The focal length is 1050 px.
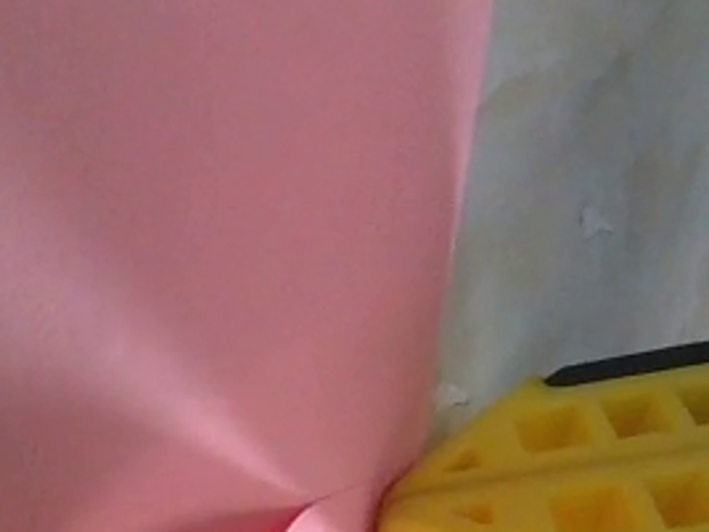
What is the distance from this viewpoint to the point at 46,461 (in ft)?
0.33

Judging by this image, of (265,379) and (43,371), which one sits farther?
(265,379)

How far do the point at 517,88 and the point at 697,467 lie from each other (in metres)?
0.06

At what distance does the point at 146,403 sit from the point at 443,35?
2.61 inches

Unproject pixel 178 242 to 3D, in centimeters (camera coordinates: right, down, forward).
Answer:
(-1.9, -0.3, 11.0)

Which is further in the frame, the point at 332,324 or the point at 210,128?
the point at 332,324

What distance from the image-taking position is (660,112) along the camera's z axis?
0.22m

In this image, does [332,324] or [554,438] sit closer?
[332,324]

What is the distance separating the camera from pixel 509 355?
18.6cm

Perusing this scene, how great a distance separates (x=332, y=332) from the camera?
0.14m

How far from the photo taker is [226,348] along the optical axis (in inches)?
4.75

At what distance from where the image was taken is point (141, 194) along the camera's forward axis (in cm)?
10.4

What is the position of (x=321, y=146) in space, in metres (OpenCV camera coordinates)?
(-0.004, -0.014, 0.127)

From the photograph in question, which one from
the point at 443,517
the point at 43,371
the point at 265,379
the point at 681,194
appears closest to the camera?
the point at 43,371

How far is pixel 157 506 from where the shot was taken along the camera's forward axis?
0.12 metres

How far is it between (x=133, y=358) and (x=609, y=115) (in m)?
0.12

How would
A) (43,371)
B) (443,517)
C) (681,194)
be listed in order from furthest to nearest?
(681,194), (443,517), (43,371)

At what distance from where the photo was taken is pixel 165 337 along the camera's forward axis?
0.11 m

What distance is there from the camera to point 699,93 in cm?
23.4

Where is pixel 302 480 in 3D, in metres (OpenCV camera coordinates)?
(-0.007, 0.029, 0.140)

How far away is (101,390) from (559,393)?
0.09m

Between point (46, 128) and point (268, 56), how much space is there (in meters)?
0.03
